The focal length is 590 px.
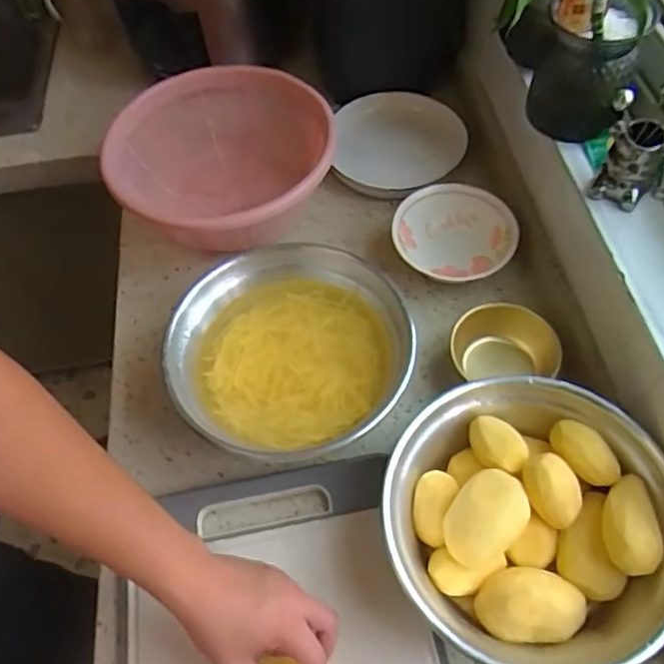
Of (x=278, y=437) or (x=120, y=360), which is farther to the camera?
(x=120, y=360)

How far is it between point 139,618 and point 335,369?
303mm

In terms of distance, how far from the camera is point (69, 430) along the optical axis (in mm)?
416

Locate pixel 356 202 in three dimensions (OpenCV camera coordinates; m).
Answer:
(0.035, -0.180, 0.826)

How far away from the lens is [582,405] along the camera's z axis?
557 millimetres

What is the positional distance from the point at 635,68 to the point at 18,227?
104.3cm

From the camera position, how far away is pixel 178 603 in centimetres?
43.9

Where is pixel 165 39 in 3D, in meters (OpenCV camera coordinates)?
(-0.246, -0.432, 0.889)

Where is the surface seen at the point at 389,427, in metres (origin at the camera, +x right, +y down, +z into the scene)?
(0.063, 0.104, 0.642)

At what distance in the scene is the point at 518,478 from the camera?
53.8 centimetres

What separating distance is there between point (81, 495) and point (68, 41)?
91.0cm

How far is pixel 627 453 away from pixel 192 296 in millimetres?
443

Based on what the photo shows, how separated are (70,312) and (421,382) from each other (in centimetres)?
80.7

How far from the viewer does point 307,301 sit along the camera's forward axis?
27.60 inches

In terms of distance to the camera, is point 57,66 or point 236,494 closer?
point 236,494

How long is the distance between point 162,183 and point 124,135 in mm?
83

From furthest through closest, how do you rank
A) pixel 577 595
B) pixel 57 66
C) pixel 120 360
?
pixel 57 66 > pixel 120 360 > pixel 577 595

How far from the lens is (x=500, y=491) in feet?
1.693

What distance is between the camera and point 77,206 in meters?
1.116

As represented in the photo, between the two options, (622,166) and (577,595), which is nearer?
(577,595)

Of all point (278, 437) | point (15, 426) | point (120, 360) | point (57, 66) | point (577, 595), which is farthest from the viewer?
point (57, 66)

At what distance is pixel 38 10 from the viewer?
3.602 feet

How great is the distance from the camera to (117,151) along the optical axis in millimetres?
764
